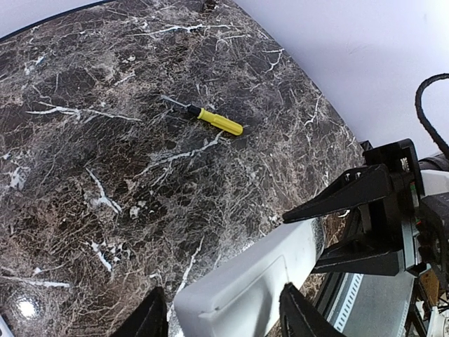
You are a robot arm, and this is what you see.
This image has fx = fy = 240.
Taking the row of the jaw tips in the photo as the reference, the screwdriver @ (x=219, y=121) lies above it.
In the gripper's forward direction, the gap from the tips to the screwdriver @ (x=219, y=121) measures 32 centimeters.
